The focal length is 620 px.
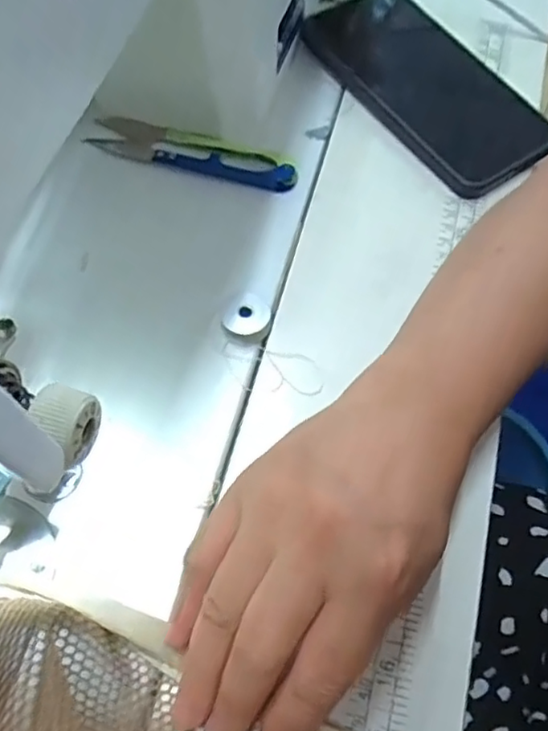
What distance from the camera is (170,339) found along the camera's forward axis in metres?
0.317

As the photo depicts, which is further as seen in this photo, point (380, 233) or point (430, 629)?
point (380, 233)

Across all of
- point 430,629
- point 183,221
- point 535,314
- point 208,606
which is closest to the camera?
point 208,606

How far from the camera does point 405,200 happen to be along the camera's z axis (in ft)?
1.171

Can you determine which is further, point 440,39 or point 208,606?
point 440,39

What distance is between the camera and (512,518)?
1.378 feet

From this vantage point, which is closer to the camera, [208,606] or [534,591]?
[208,606]

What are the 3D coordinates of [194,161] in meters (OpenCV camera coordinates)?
(-0.043, -0.114, 0.362)

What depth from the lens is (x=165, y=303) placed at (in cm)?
32.6

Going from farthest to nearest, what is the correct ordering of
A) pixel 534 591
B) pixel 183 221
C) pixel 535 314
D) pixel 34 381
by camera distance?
pixel 534 591 → pixel 183 221 → pixel 34 381 → pixel 535 314

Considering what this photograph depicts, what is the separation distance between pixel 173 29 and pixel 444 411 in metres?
0.221

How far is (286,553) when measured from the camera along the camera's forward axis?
0.652ft

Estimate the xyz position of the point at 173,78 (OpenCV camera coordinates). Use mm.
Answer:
(-51, -149, 343)

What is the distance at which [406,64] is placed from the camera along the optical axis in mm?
405

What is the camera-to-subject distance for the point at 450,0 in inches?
16.30

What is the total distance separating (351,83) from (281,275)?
0.143m

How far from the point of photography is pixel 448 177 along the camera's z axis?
0.358 m

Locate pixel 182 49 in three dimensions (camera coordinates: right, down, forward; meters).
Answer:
(-0.044, -0.154, 0.322)

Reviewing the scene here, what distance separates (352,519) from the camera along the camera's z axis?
7.73 inches

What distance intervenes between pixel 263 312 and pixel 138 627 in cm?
15.5

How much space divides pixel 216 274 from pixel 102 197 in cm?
8.0

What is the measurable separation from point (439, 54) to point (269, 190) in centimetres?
15.5
